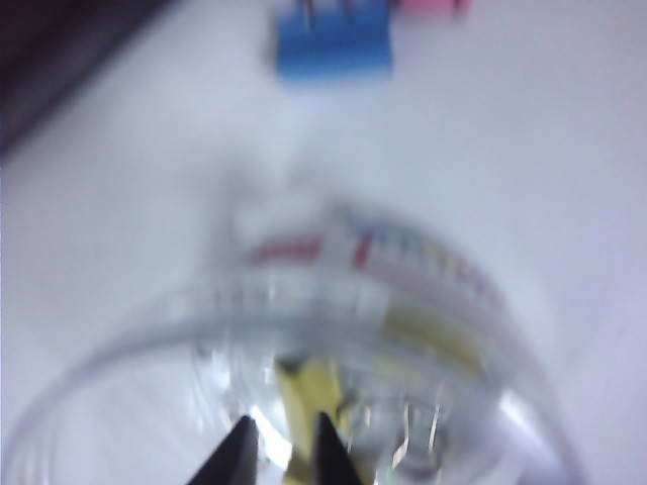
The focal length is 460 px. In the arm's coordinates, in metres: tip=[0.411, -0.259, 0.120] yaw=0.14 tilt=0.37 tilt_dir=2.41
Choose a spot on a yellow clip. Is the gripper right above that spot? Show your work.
Yellow clip: pixel (303, 390)
Spot straight below the gripper: (328, 355)
Error right in the picture ≈ -0.007 m
Error up in the picture ≈ -0.011 m
Picture right, in the arm's axes = (cos(yaw), sin(yaw)) = (cos(0.14), sin(0.14)) = (0.990, 0.140)
Picture up, in the arm's axes = (-sin(yaw), cos(yaw)) = (-0.140, 0.990)
Move = error right × picture right + error up × picture up = -0.007 × (0.990, 0.140) + (-0.011) × (-0.140, 0.990) = (-0.005, -0.012) m
Goal = tip + move = (0.411, -0.259) + (-0.005, -0.012) = (0.406, -0.271) m
Distance to move = √((-0.005)² + (-0.012)²) = 0.013 m
Lined up (within 0.02 m)? 0.013 < 0.02, so yes
